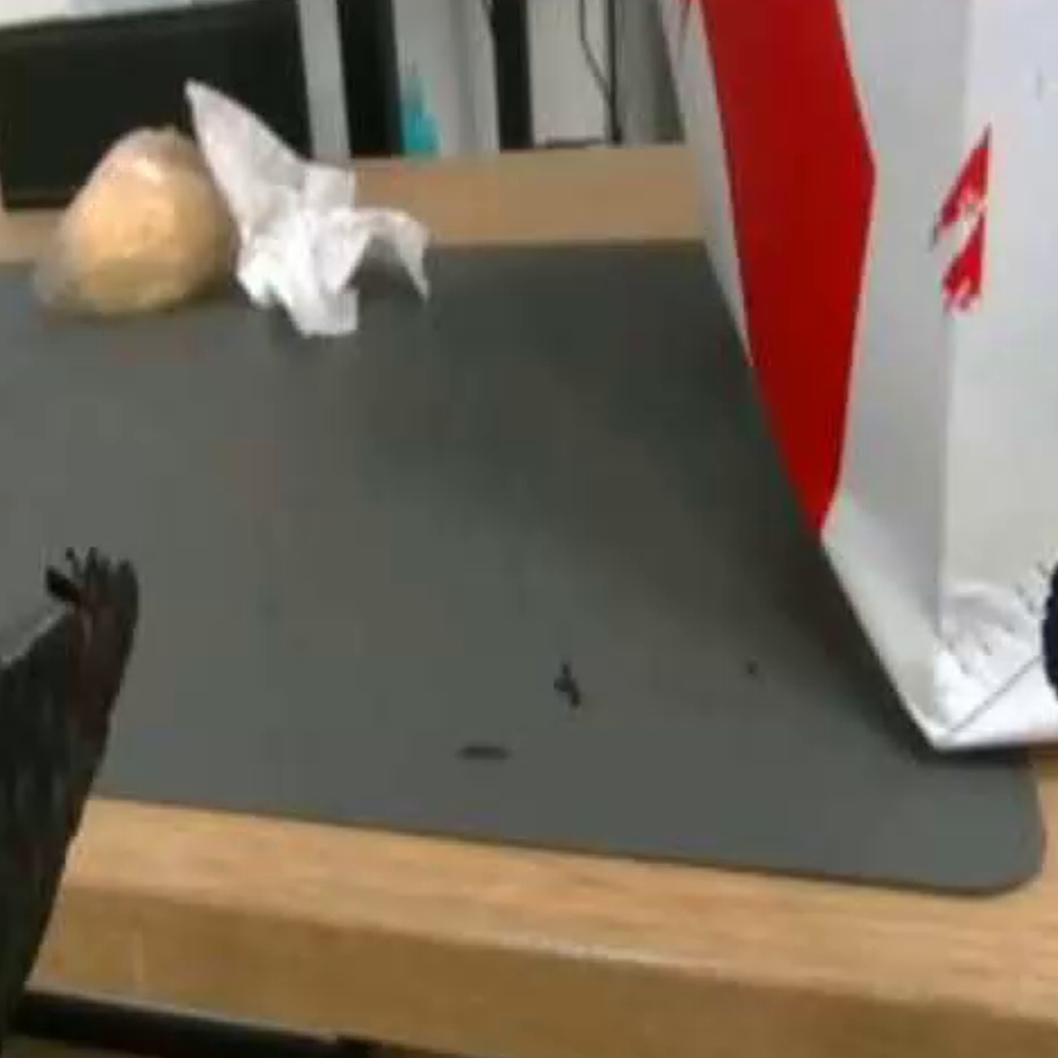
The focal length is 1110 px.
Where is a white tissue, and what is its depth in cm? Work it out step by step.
Position in the image: (308, 236)
Edges: (245, 287), (323, 166)
Size in pixels = √((323 − 245)² + (287 − 166)²) = 144 px
True size ≈ 6.8 cm
Distance from the camera = focal length × true size ÷ size in pixels = 1110 × 6.8 ÷ 144 = 52.4 cm
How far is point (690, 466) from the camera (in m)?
0.370
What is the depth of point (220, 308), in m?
0.562
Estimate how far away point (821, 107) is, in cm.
21.1
